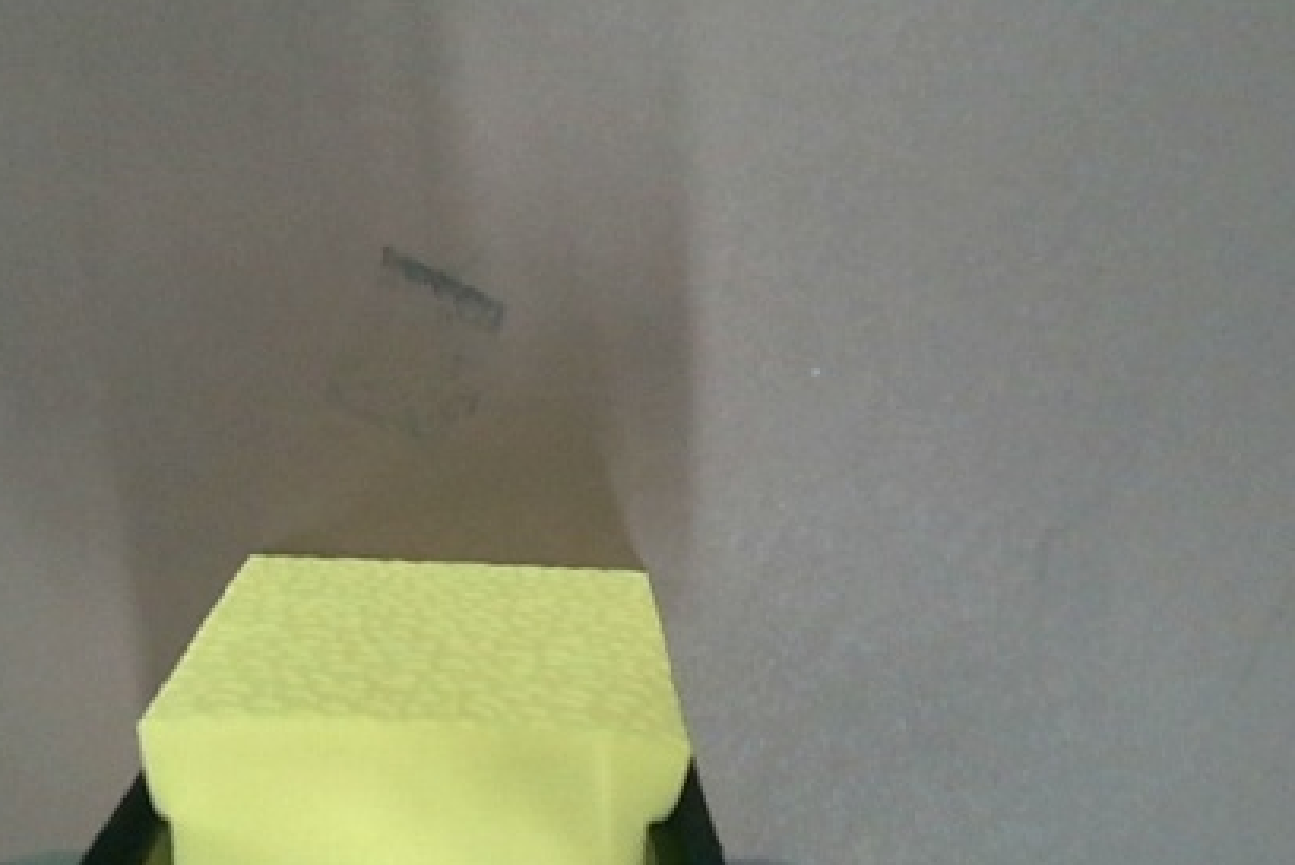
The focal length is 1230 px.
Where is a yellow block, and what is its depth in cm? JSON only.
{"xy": [416, 790], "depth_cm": 13.1}
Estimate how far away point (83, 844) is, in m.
0.197
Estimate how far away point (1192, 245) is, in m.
0.175
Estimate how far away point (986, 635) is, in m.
0.185
